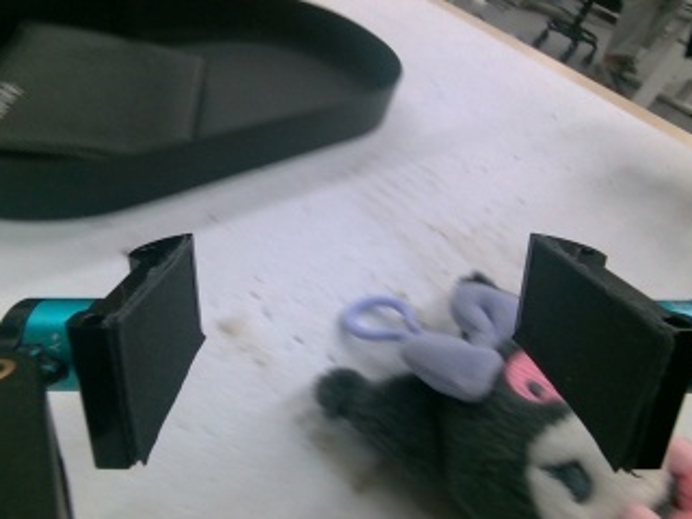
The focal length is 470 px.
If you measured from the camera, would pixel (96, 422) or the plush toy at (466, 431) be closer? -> pixel (96, 422)
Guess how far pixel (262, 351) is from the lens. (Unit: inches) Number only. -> 6.6
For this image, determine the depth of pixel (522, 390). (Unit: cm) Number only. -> 12.2
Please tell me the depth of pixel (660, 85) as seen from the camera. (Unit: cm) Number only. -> 227.6
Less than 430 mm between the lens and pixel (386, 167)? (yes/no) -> yes
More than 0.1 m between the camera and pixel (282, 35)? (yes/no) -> yes
